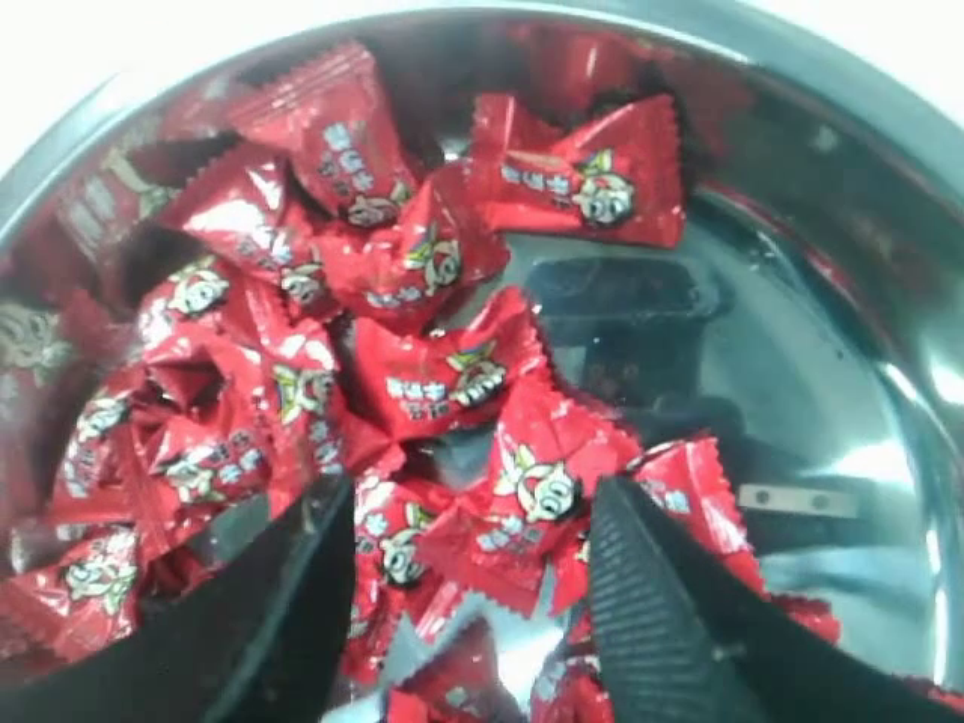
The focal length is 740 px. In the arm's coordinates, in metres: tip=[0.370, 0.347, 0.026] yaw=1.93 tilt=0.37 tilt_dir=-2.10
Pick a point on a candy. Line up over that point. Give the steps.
Candy: at (535, 488)
Spot straight below the gripper: (500, 492)
Offset right in the image ≈ 0.006 m
Offset up in the image ≈ 0.001 m
Image right, in the arm's axes = (cos(yaw), sin(yaw)) = (cos(1.93), sin(1.93)) = (-0.352, 0.936)
Image up, in the arm's axes = (-sin(yaw), cos(yaw)) = (-0.936, -0.352)
Move = offset right × image right + offset up × image up = 0.006 × (-0.352, 0.936) + 0.001 × (-0.936, -0.352) = (-0.003, 0.005) m
Target = tip + move = (0.370, 0.347) + (-0.003, 0.005) = (0.367, 0.352) m
Length of the move = √((-0.003)² + 0.005²) = 0.006 m
Lined up before the move (within 0.02 m)? 0.006 < 0.02, so yes
